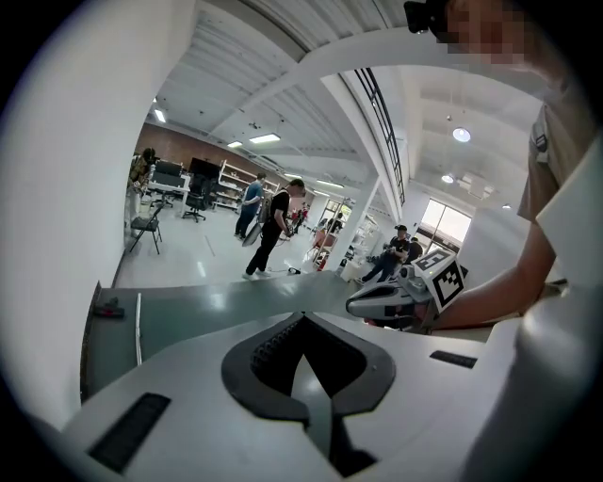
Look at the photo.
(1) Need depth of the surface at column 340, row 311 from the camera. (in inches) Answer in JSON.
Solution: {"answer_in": 72}
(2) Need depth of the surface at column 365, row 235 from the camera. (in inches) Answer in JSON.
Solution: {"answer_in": 165}
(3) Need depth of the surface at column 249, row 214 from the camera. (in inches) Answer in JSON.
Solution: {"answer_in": 128}
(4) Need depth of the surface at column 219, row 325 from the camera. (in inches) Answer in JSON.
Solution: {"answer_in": 38}
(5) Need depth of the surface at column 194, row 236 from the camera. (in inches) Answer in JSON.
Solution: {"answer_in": 103}
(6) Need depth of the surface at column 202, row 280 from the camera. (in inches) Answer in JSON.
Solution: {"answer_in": 67}
